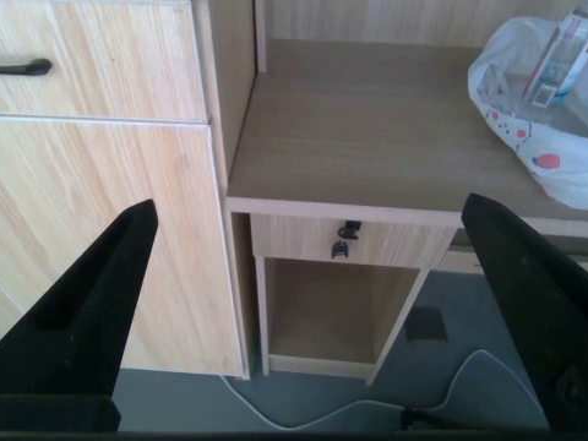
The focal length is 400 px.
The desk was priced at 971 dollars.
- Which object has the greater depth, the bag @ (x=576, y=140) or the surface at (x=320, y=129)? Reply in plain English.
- The surface at (x=320, y=129) is the farther one.
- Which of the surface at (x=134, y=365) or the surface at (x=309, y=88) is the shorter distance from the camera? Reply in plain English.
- the surface at (x=309, y=88)
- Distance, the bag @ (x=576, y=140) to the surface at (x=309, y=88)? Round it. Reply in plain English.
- Close to 16 inches.
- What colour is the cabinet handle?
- The cabinet handle is black.
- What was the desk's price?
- The desk was priced at 971 dollars.
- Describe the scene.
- A light wooden desk with a small drawer and an open compartment below stands beside a wooden cabinet. A plastic bag with a clear bottle rests on the desk, and a cable runs across the floor. Dark gripper fingers show at both sides of the view.
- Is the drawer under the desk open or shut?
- The drawer under the desk is shut.
